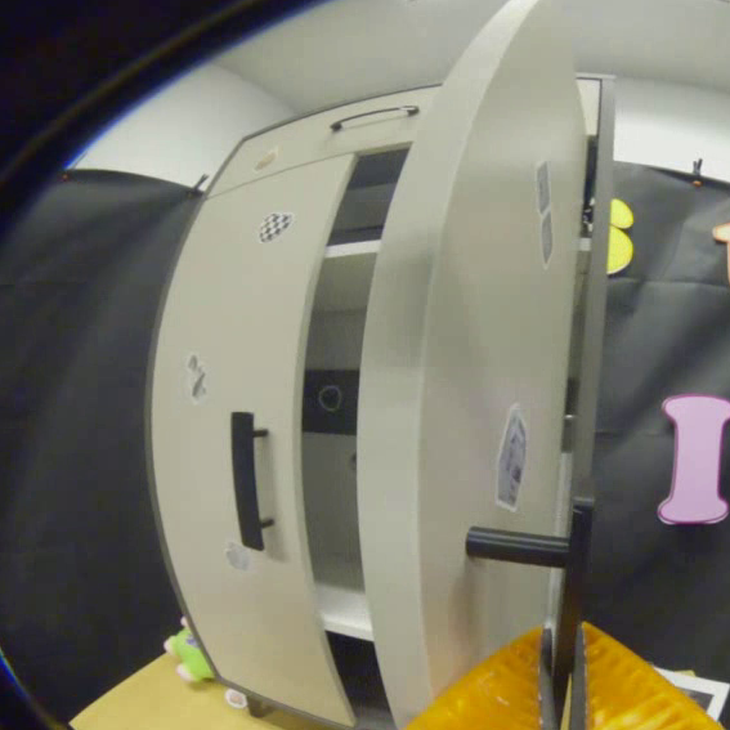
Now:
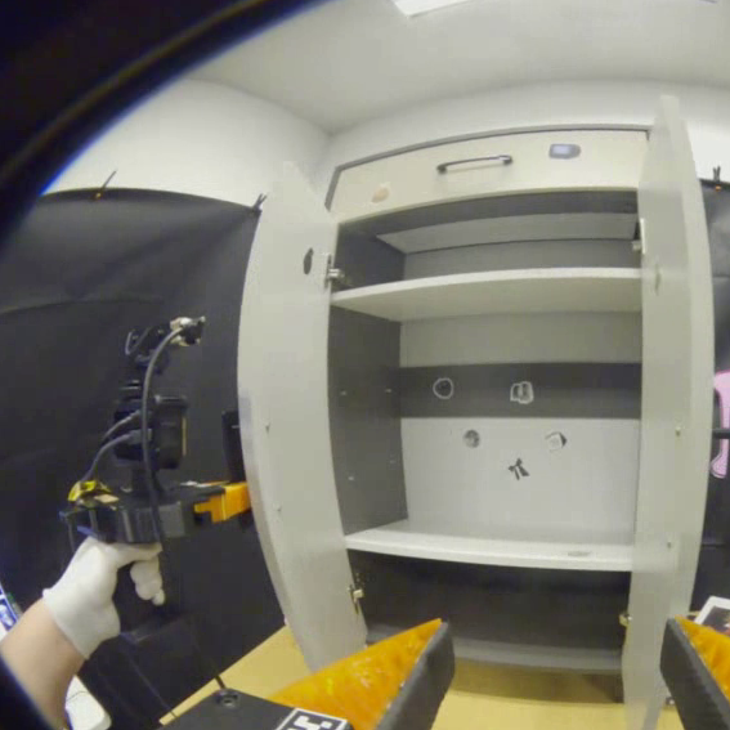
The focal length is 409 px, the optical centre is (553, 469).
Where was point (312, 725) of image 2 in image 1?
on the gripper
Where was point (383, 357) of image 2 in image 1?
hidden
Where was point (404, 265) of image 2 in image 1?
hidden
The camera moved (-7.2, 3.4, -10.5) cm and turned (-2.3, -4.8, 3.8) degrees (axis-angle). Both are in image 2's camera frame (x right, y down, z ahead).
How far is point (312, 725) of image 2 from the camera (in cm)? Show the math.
Match in image 1: it moves with the camera, so can't triangulate
Depth ≈ 6.1 cm
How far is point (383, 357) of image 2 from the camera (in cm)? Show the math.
Match in image 1: hidden, so can't triangulate
Depth ≈ 51.6 cm
